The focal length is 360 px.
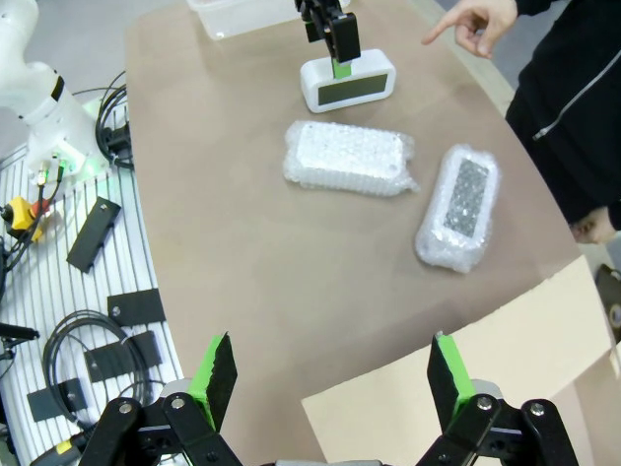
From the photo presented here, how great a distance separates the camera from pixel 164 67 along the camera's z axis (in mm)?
581

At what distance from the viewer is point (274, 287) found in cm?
44.0

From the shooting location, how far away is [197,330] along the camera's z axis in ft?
1.384

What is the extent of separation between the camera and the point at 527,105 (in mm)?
587

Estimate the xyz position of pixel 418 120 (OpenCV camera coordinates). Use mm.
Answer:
(169, -176, 524)

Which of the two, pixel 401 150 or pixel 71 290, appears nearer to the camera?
pixel 401 150

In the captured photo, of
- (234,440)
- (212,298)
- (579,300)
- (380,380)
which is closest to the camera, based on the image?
(380,380)

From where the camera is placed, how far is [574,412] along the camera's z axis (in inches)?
14.22

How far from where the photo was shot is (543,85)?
1.713 feet

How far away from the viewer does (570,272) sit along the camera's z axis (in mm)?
311

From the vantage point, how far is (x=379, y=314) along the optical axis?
42.6 centimetres

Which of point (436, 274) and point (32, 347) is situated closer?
point (436, 274)

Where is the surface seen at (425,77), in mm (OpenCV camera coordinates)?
(198, -270, 556)

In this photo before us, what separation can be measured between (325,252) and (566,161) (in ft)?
1.563

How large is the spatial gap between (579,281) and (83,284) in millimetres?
787

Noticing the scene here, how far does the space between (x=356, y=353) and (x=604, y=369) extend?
1.292 feet

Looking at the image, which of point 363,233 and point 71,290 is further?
point 71,290

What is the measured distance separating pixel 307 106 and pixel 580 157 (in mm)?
485

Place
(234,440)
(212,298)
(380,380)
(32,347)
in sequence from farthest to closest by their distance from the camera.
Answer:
(32,347) > (212,298) > (234,440) > (380,380)

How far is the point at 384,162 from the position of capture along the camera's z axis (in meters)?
0.440

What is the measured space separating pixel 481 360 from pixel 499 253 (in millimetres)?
210

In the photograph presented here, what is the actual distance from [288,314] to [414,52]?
0.505 meters

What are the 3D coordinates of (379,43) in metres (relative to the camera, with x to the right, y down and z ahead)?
(0.125, -0.348, 0.586)
